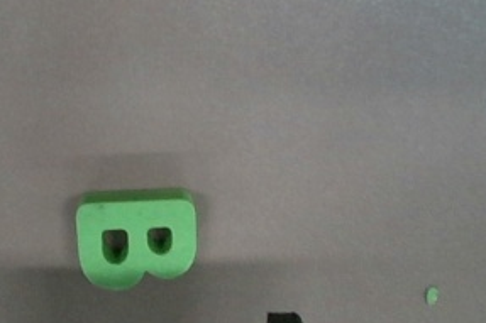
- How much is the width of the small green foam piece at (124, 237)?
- 0.030 m
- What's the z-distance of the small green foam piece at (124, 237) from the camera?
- 0.174 m
